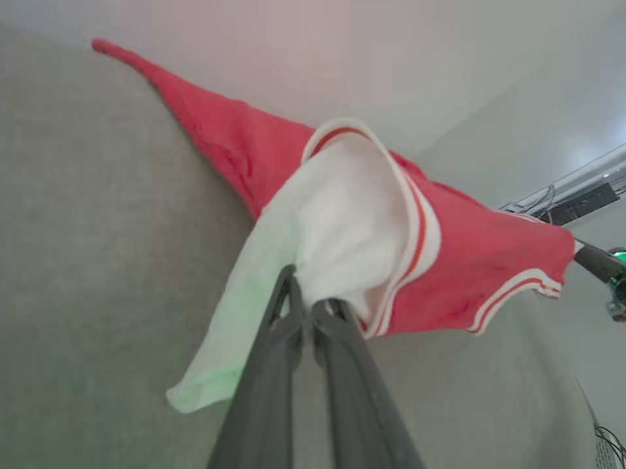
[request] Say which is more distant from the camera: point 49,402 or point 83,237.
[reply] point 83,237
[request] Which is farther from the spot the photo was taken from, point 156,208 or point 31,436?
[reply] point 156,208
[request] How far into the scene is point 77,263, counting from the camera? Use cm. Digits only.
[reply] 15.1
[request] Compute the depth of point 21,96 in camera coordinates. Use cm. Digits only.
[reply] 17.8
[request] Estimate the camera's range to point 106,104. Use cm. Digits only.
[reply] 20.8
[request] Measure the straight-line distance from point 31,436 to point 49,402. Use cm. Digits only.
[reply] 1.2
